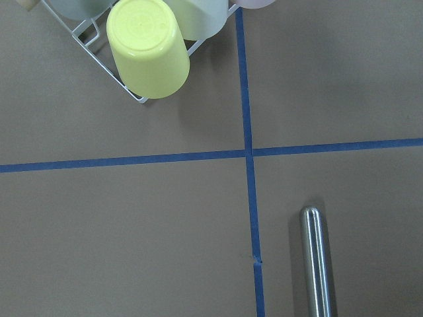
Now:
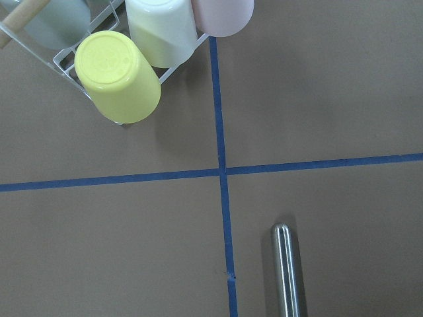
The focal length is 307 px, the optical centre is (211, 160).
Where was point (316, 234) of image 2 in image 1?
[345, 218]
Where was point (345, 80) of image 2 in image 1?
[377, 58]
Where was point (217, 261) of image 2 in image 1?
[243, 245]
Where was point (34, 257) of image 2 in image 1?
[52, 240]
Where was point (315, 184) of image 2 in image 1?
[345, 167]
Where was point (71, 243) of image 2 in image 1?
[90, 225]
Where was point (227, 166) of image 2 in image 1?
[254, 147]
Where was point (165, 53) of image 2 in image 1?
[197, 22]
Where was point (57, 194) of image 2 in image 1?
[76, 175]
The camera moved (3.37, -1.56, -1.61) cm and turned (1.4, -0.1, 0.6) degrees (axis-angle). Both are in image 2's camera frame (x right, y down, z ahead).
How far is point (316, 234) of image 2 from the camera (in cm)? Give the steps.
Match in image 1: (345, 218)
Lens distortion: small
Without the rotation = (345, 218) rotated by (-1.4, 0.1, -0.6) degrees = (347, 224)
Parallax in x = 347 - 316 = 31 px
Pixels from centre = 347 - 211 = 136 px
Depth = (focal length * move right - pixels from centre * move ahead) / parallax = (307 * 3.37 - 136 * (-1.61)) / 31 = (1034.59 - (-218.96)) / 31 = 1253.55 / 31 = 40.4 cm
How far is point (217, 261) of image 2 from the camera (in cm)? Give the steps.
Match in image 1: (243, 245)
Lens distortion: small
Without the rotation = (243, 245) rotated by (-1.4, 0.1, -0.6) degrees = (245, 253)
Parallax in x = 245 - 217 = 28 px
Pixels from centre = 245 - 211 = 34 px
Depth = (focal length * move right - pixels from centre * move ahead) / parallax = (307 * 3.37 - 34 * (-1.61)) / 28 = (1034.59 - (-54.74)) / 28 = 1089.33 / 28 = 38.9 cm
